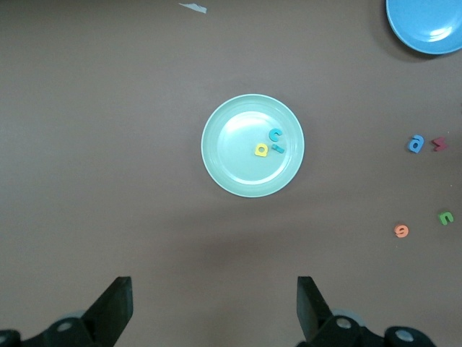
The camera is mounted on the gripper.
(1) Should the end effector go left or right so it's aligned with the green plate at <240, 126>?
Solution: Right
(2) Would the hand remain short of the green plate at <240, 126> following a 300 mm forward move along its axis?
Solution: Yes
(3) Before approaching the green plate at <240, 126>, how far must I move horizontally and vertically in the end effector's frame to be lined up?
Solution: Right by 23 mm, up by 127 mm
